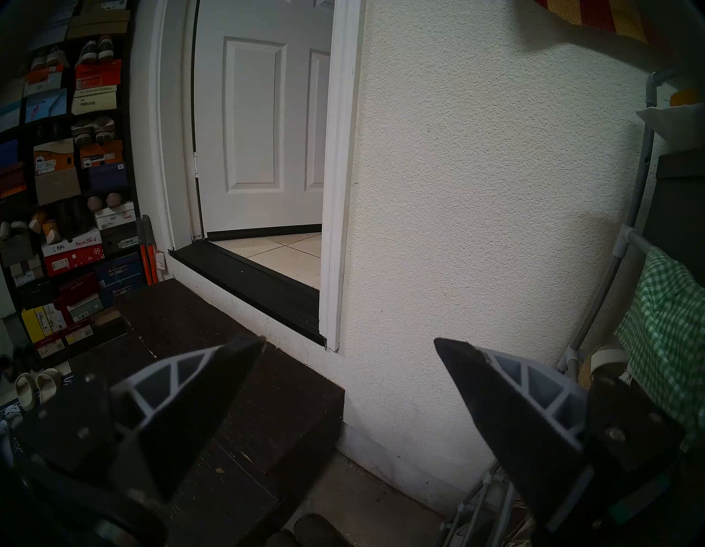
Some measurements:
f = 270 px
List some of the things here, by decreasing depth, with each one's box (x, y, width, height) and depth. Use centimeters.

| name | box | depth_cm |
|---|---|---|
| shoe box | [93, 253, 52, 55] | 119.1 |
| orange-handled tool | [143, 215, 16, 68] | 115.4 |
| shoe box | [94, 201, 42, 29] | 105.7 |
| white door | [194, 0, 139, 232] | 95.1 |
| dark wooden step | [70, 280, 274, 267] | 57.9 |

